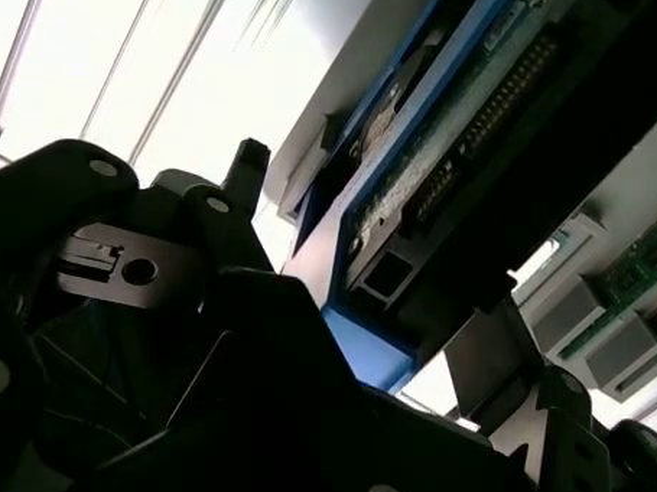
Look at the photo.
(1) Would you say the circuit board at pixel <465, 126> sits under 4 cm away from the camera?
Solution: No.
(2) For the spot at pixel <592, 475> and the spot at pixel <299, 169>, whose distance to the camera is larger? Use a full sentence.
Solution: For the spot at pixel <592, 475> versus the spot at pixel <299, 169>, the deeper object is the spot at pixel <299, 169>.
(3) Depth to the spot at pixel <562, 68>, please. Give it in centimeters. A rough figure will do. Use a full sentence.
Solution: The spot at pixel <562, 68> lies at roughly 9 cm from the camera.
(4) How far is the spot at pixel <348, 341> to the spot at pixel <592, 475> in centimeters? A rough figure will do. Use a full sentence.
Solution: The straight-line distance between the spot at pixel <348, 341> and the spot at pixel <592, 475> is 5 cm.
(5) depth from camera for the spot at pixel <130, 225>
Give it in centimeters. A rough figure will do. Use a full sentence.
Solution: The scene depth at the spot at pixel <130, 225> is 10 cm.
